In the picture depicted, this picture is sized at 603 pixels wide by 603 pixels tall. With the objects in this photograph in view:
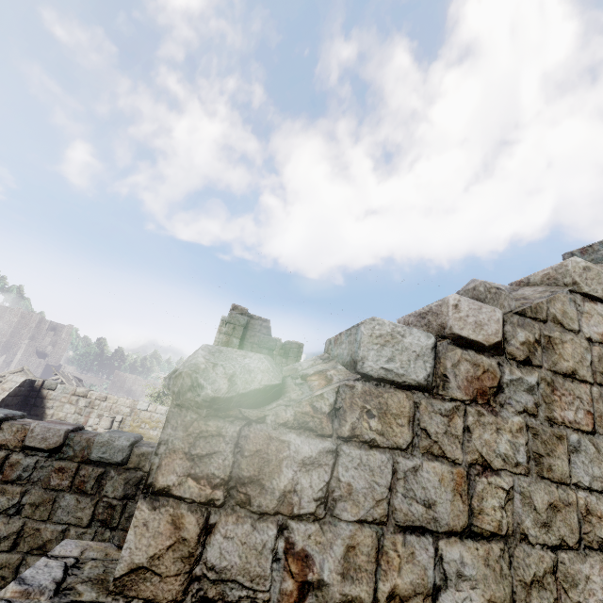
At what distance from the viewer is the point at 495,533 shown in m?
2.29

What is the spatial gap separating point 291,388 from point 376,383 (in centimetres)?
66

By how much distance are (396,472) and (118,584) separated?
1766 millimetres

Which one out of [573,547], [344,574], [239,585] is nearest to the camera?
[239,585]

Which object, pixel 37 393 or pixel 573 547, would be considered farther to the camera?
pixel 37 393

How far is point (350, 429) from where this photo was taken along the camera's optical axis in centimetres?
216

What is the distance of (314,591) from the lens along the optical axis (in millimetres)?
1829

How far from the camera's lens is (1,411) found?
5.72m

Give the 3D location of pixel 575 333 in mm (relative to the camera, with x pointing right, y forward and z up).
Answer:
(2842, 3131, -328)

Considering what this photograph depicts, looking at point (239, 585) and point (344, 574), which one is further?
point (344, 574)

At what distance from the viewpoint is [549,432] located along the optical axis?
2691 millimetres

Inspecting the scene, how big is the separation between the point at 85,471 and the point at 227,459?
5.54 m

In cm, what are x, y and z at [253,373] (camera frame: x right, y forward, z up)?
(-34, 214, -51)

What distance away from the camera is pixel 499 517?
2332 millimetres

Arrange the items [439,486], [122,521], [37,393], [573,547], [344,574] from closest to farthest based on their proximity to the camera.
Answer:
[344,574] < [439,486] < [573,547] < [122,521] < [37,393]

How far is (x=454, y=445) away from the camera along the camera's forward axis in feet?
7.80

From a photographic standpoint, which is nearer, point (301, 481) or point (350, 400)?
point (301, 481)

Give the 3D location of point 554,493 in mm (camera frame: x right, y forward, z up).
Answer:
(2130, 2539, -1615)

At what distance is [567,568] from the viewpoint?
7.84 feet

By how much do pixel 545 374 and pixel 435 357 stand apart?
124cm

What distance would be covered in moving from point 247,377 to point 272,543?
1.00m

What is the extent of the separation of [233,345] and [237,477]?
922 cm

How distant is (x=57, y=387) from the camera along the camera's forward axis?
17422mm
